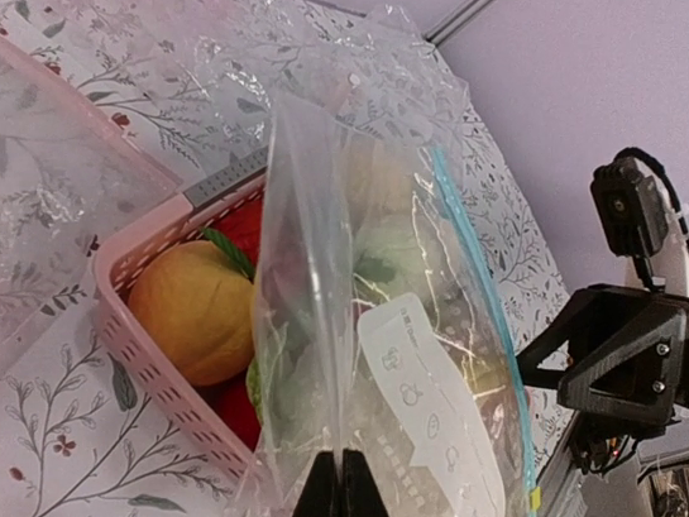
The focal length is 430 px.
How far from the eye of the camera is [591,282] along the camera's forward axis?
28.68 inches

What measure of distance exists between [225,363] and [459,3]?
842 mm

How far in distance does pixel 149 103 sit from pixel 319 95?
0.656 ft

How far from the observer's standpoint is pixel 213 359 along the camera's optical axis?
201 mm

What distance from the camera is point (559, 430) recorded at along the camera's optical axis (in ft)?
1.690

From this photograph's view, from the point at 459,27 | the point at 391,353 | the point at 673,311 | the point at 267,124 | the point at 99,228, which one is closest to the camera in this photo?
the point at 391,353

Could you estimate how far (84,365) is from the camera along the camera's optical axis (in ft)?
0.693

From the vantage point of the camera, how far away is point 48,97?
0.245 meters

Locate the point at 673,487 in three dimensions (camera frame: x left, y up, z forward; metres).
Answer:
(-0.769, -0.540, 0.708)

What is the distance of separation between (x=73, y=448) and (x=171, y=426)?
0.200ft

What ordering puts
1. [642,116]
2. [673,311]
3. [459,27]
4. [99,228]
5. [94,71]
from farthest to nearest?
[459,27] → [642,116] → [94,71] → [99,228] → [673,311]

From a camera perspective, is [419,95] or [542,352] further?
[419,95]

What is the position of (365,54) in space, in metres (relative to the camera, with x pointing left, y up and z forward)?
(-0.031, 0.290, 0.569)

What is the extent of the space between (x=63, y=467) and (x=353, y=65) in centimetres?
53.9

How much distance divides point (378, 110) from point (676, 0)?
601 millimetres

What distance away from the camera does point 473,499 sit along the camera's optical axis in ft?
0.457

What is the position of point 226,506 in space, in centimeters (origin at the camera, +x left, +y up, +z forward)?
(7.2, -15.3, 22.9)

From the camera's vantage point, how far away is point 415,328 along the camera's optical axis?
0.533 feet

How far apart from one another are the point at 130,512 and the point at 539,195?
0.806 m

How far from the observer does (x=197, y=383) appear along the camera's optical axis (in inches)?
8.30

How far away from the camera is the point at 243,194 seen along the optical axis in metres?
0.259

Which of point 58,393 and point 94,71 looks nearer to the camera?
point 58,393

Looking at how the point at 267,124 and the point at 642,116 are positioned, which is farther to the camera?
the point at 642,116
